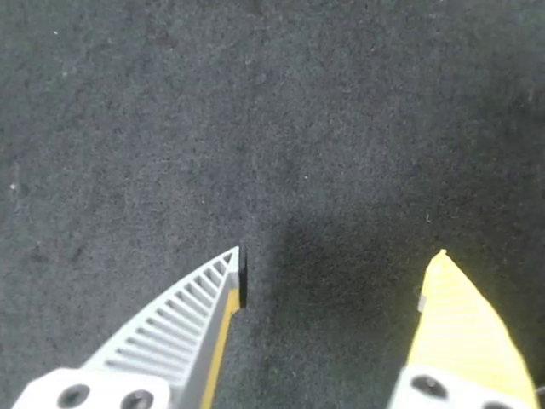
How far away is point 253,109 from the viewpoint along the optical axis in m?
0.147

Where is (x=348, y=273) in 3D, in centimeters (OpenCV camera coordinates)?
(3.2, 2.7, 14.4)

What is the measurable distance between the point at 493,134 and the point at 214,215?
0.350 ft

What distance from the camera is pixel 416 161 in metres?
0.143

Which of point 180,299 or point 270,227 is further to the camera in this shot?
point 270,227

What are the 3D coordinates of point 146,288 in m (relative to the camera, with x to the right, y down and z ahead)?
(-0.045, 0.034, 0.149)

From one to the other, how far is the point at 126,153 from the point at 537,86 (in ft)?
0.508

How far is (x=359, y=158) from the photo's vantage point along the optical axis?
0.474ft

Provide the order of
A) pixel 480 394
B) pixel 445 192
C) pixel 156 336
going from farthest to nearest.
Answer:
1. pixel 445 192
2. pixel 156 336
3. pixel 480 394

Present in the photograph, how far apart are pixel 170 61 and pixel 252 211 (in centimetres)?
6.6

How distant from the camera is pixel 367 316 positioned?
14.3cm

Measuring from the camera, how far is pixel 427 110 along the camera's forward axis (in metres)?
0.143

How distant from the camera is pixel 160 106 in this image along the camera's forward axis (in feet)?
0.492

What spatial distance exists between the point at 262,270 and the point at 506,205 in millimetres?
92

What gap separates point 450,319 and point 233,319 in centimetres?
7.9

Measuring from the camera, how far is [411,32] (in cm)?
14.4

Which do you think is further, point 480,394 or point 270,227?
point 270,227

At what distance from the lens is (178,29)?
150mm

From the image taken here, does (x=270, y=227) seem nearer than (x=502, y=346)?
No

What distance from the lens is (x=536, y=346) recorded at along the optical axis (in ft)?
0.455

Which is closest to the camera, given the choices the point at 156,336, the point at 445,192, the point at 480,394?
the point at 480,394

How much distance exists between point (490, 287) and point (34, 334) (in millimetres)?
174

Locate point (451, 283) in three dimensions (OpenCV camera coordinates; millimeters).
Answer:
(53, 23, 109)
